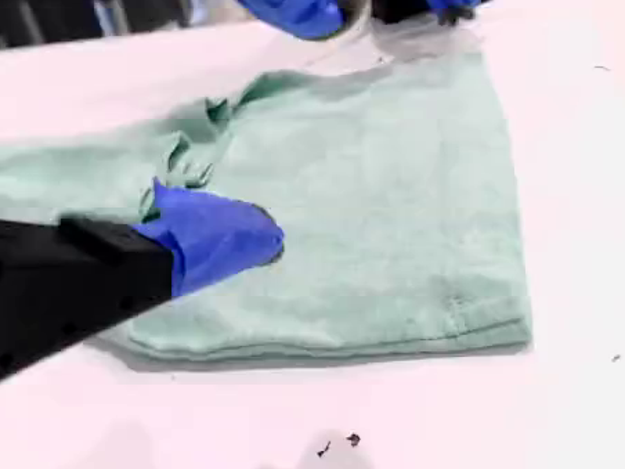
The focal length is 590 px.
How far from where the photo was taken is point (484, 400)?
0.133 meters

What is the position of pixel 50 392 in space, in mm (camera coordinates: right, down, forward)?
(-70, 46, 164)

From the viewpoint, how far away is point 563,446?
0.120m

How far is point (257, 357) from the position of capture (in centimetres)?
16.0

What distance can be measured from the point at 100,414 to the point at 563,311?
4.79 inches

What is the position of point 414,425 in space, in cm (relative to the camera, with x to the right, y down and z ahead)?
(2.3, 4.6, 13.1)

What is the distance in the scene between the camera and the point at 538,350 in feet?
0.473

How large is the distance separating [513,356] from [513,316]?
13mm

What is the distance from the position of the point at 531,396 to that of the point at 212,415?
0.245ft

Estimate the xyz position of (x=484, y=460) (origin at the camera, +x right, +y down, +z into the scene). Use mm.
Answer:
(35, 50, 120)

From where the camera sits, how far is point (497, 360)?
144 mm

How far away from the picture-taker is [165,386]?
157mm

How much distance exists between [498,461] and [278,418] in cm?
5.0

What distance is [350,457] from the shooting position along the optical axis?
127mm

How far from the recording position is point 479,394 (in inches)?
5.32

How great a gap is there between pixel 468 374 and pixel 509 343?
1.4 centimetres

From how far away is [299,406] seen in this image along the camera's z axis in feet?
0.466
